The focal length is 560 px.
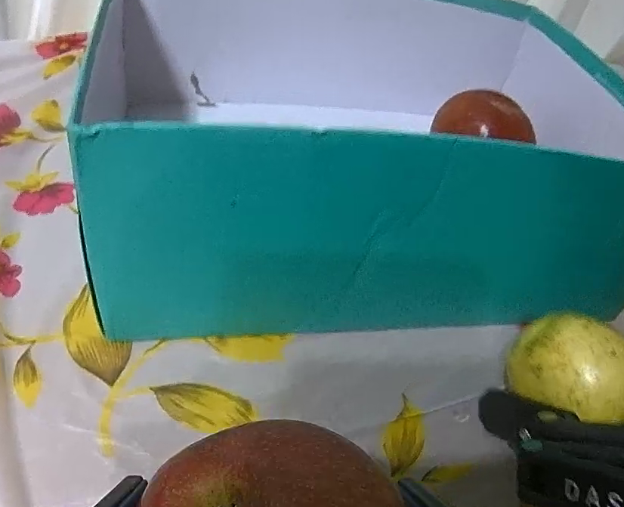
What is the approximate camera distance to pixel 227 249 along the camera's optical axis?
20.5 cm

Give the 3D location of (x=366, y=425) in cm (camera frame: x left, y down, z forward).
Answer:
(-2.3, 7.0, 22.4)

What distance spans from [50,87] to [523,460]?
0.388 meters

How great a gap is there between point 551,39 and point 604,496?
0.316 meters

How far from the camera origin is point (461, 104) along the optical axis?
338mm

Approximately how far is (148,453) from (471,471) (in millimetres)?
131

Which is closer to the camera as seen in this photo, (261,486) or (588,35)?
(261,486)

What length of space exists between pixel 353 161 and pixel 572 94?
23.2cm

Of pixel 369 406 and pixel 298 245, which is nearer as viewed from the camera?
pixel 298 245

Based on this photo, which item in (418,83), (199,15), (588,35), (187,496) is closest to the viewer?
(187,496)

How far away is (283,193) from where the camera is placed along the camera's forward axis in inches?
7.50

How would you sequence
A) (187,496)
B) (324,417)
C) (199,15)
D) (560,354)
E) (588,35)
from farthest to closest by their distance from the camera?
1. (588,35)
2. (199,15)
3. (324,417)
4. (560,354)
5. (187,496)

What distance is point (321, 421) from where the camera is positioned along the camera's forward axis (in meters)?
0.221

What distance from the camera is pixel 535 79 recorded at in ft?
1.221

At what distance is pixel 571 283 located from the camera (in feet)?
0.856

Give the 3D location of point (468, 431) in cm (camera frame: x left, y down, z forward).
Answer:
(-6.9, 7.5, 23.0)

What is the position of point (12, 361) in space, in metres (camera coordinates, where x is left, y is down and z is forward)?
(0.129, 0.043, 0.217)

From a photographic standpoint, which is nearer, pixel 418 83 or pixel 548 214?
pixel 548 214

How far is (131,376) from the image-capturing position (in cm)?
22.2

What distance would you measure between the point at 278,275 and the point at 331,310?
0.035 meters

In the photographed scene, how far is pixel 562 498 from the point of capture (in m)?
0.155

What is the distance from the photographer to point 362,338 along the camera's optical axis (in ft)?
0.841

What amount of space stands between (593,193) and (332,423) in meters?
0.146
